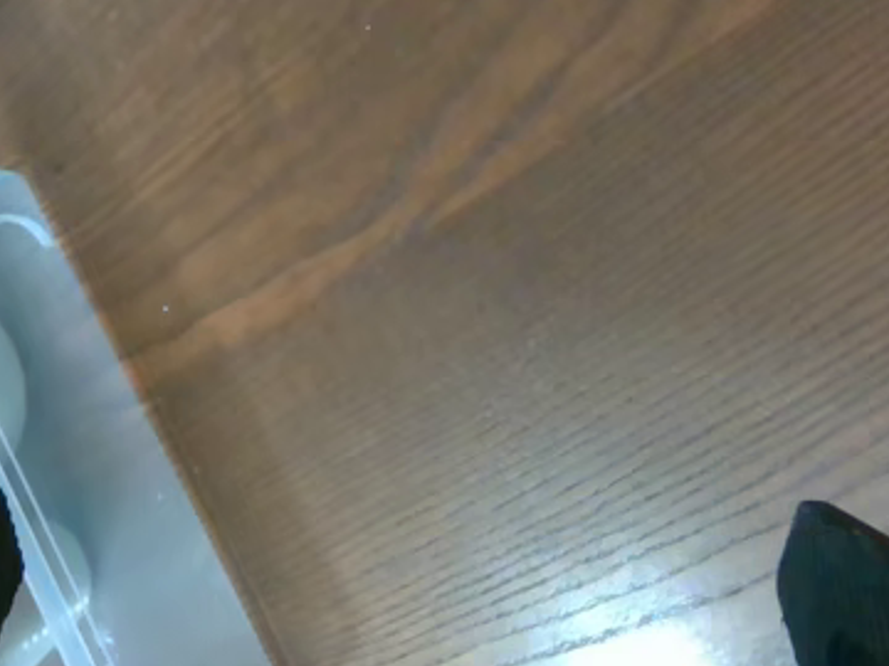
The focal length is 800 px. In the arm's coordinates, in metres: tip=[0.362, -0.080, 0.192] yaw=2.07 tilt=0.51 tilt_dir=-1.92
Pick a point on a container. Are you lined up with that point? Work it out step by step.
Container: pixel (151, 662)
Spot straight below the gripper: (585, 337)
Offset right in the picture ~ -0.188 m
Offset up in the picture ~ -0.159 m
Picture right, in the arm's axes = (cos(yaw), sin(yaw)) = (cos(2.07), sin(2.07)) = (-0.479, 0.878)
Picture up, in the arm's axes = (-sin(yaw), cos(yaw)) = (-0.878, -0.479)
Move = offset right * picture right + offset up * picture up = -0.188 * (-0.479, 0.878) + (-0.159) * (-0.878, -0.479) = (0.230, -0.089) m
New position = tip + move = (0.362, -0.080) + (0.230, -0.089) = (0.592, -0.169) m
Distance to move = sqrt(0.230**2 + (-0.089)**2) = 0.247 m
Lined up (within 0.02 m)? 0.247 >= 0.02, so no
